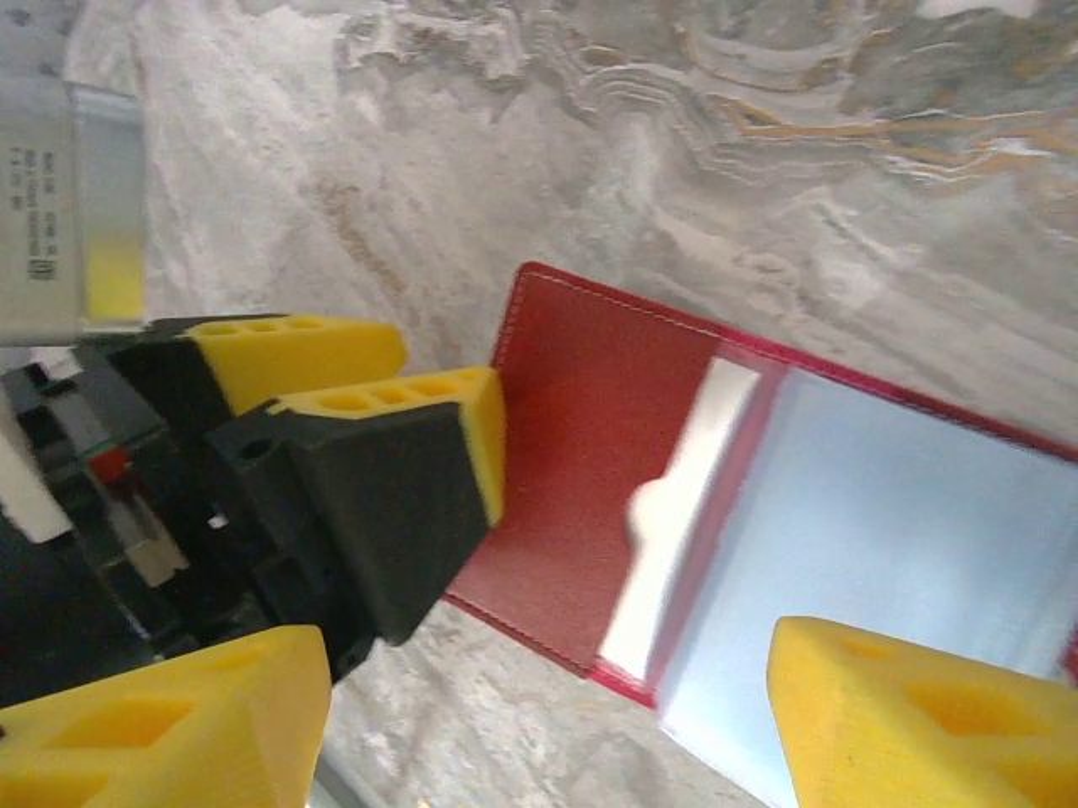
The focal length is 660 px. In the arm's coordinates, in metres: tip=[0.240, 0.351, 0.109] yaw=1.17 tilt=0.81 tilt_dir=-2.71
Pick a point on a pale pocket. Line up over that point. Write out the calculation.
Pale pocket: at (875, 556)
Where the gripper would land: (770, 560)
Gap right in the picture ~ 0.024 m
Gap up in the picture ~ 0.003 m
Picture right, in the arm's axes = (cos(yaw), sin(yaw)) = (cos(1.17), sin(1.17)) = (0.390, 0.921)
Picture up, in the arm's axes = (-sin(yaw), cos(yaw)) = (-0.921, 0.390)
Move = gap right * picture right + gap up * picture up = 0.024 * (0.390, 0.921) + 0.003 * (-0.921, 0.390) = (0.007, 0.023) m
Target = tip + move = (0.240, 0.351) + (0.007, 0.023) = (0.247, 0.374) m
Distance to move = sqrt(0.007**2 + 0.023**2) = 0.024 m
Lined up before moving (within 0.02 m)? 0.024 >= 0.02, so no
